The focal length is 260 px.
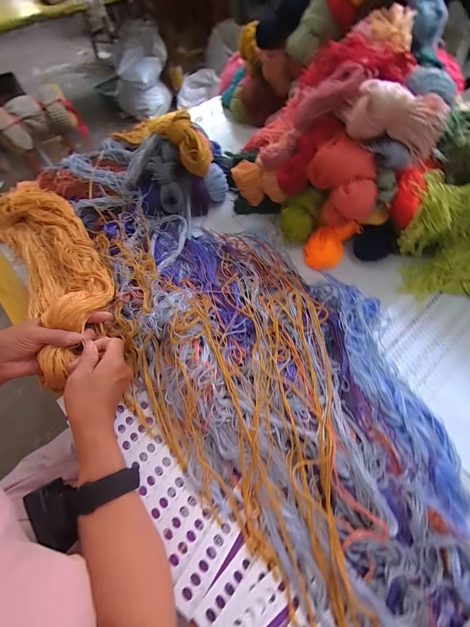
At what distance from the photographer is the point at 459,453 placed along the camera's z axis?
1.071 ft

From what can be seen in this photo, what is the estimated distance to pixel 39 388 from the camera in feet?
3.586

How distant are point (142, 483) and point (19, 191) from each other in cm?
64.9

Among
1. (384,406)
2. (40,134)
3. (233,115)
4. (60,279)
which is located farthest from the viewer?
(40,134)

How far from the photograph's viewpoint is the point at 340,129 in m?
0.396

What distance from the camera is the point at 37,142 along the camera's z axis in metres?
1.416

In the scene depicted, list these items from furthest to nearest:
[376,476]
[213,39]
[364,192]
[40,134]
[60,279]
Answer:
[213,39] > [40,134] > [60,279] > [364,192] > [376,476]

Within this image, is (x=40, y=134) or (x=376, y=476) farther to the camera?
(x=40, y=134)

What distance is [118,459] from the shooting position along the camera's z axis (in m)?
0.293

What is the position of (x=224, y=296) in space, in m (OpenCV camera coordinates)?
(-0.017, -0.029, 0.426)

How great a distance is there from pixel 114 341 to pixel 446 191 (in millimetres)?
552

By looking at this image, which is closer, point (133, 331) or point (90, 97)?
point (133, 331)

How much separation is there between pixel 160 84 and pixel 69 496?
8.194 ft

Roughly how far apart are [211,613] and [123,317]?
0.384 meters

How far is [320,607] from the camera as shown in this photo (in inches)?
10.34

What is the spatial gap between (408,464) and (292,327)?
0.222 m

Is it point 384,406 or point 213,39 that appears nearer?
point 384,406

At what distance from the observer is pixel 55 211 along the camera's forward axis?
0.533m

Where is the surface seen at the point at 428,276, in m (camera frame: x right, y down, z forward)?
(0.332, -0.063, 0.440)

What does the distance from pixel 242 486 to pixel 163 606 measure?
4.80 inches

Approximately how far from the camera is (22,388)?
42.22 inches

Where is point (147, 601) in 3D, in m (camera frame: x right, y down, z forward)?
(-0.079, 0.261, 0.232)

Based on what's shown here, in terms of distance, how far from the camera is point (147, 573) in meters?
0.245
